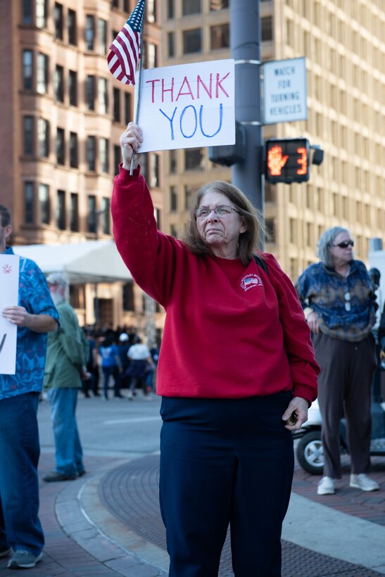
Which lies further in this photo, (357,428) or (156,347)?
(156,347)

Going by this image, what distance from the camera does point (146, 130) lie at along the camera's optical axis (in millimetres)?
5076

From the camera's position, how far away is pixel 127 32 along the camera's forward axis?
5.17 meters

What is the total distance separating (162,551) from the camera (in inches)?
310

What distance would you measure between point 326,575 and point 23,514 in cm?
165

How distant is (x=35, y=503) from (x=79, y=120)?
216 ft

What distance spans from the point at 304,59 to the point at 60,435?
4201mm

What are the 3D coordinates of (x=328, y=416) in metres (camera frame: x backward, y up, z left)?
(-10.10, -0.90, -0.96)

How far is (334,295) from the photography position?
32.7 ft

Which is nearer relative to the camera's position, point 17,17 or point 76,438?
point 76,438

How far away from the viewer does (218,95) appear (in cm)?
523

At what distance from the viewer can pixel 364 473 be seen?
10.2 meters

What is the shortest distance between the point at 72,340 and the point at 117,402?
1882 centimetres

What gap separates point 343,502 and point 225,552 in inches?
74.4

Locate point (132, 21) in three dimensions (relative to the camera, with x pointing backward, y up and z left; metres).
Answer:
(-5.26, 0.98, 0.22)

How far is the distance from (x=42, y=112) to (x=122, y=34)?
63320mm

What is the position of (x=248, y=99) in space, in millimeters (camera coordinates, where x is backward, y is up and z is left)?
(-12787, 1685, -496)

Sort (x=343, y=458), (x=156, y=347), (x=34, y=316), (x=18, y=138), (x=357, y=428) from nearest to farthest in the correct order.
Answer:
(x=34, y=316), (x=357, y=428), (x=343, y=458), (x=156, y=347), (x=18, y=138)

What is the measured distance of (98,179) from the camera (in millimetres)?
73449

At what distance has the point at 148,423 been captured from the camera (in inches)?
845

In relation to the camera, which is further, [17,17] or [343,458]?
[17,17]

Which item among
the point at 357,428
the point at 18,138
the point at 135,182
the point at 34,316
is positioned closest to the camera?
the point at 135,182

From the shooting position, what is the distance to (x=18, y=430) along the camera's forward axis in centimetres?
752
